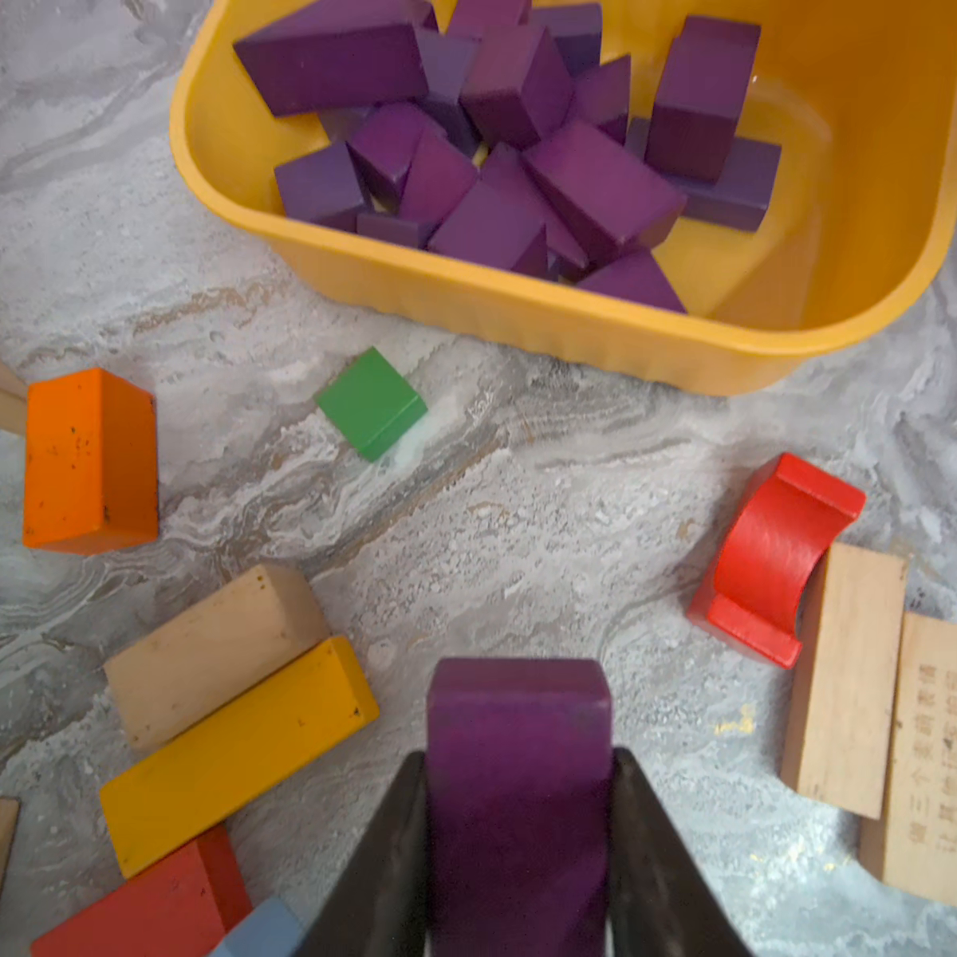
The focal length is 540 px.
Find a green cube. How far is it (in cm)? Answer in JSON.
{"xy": [372, 400], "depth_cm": 20.4}
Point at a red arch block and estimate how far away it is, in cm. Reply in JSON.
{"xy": [775, 556], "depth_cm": 17.6}
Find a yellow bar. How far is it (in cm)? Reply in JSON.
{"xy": [237, 754], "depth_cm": 17.9}
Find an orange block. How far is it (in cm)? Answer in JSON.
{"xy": [88, 460], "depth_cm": 19.2}
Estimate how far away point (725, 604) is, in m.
0.164
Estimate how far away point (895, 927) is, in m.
0.165
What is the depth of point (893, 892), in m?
0.167
